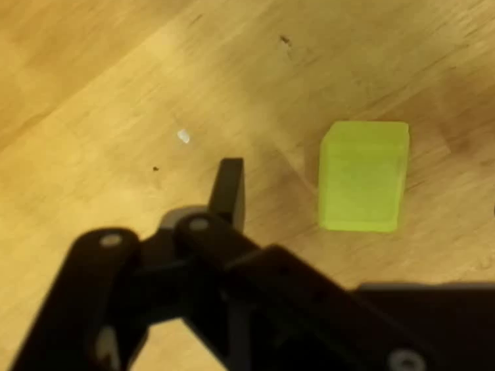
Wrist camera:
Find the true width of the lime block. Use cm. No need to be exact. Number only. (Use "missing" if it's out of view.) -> 3
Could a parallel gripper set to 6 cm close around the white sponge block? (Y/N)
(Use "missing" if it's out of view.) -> missing
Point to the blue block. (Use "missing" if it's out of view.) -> missing
